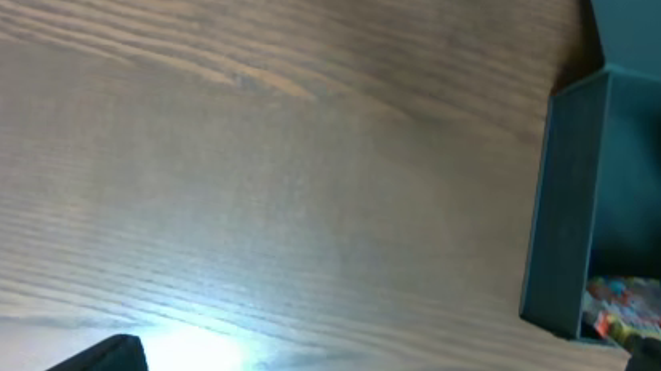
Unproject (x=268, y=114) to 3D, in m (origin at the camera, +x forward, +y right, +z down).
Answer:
(0.397, -0.046, -0.054)

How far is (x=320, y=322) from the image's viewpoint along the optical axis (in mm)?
389

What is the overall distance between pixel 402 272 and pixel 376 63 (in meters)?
0.164

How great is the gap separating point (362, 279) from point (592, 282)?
0.575ft

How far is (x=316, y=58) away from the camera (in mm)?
402

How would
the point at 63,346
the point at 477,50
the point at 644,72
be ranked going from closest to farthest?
the point at 644,72 < the point at 63,346 < the point at 477,50

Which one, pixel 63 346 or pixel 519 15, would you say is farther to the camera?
pixel 519 15

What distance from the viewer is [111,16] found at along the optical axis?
0.396 m

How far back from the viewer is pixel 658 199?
0.407 meters

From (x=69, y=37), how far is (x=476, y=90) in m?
0.307

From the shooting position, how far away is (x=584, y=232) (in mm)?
328

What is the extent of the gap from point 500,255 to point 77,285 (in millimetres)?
311

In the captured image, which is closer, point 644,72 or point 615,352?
point 644,72

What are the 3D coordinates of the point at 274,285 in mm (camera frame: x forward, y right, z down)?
(389, -40, 74)

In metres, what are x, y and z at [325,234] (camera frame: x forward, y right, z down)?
(0.393, -0.003, 0.037)

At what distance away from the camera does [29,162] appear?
387mm

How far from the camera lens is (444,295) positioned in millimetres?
395

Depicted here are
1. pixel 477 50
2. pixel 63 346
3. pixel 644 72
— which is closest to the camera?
pixel 644 72

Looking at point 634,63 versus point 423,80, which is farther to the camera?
point 423,80

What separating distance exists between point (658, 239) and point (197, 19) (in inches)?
16.02

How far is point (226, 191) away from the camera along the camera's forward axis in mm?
392

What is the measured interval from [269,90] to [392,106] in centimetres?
9.5

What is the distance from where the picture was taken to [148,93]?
1.292 feet
